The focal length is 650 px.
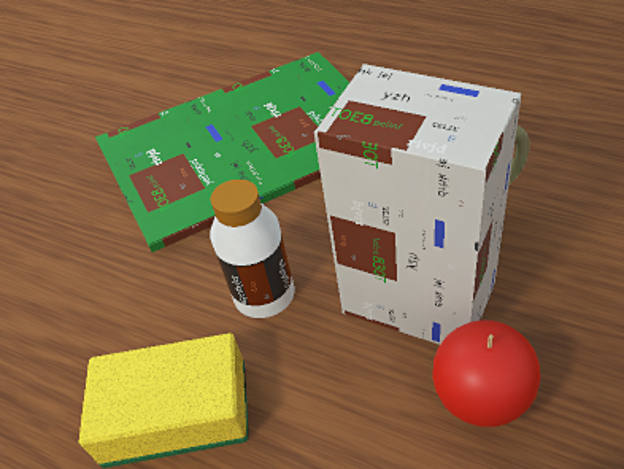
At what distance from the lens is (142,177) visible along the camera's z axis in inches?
22.83

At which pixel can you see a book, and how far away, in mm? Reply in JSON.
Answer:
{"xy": [223, 147], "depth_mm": 595}

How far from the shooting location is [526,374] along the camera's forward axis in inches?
14.04

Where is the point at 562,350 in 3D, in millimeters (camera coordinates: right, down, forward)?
(168, 78, 419)

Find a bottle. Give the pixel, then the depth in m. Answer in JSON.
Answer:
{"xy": [250, 250], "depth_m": 0.419}

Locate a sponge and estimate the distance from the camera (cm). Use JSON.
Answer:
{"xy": [164, 401], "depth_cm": 39.2}

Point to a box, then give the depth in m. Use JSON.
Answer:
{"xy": [416, 196], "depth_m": 0.342}

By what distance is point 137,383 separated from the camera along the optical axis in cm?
40.3

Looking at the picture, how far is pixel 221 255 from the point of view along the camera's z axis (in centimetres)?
42.8

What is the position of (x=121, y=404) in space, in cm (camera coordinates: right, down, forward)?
(-11.5, 10.3, 39.4)

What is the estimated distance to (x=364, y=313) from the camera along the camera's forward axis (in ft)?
1.477

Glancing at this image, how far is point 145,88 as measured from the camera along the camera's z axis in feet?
2.267

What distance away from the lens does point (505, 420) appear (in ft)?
1.189

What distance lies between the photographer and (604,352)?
1.358 ft
